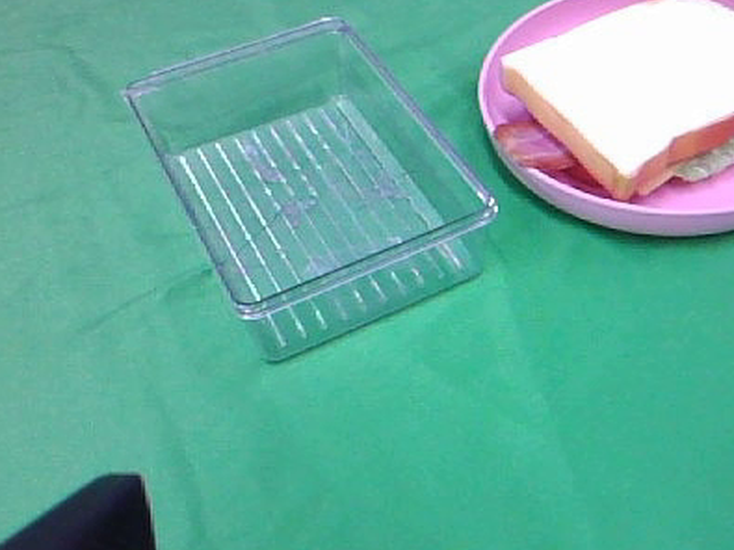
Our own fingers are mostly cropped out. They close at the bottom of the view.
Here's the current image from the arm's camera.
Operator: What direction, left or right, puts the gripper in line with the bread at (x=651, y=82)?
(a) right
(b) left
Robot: (a)
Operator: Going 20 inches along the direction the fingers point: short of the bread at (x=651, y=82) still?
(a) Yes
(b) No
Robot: (b)
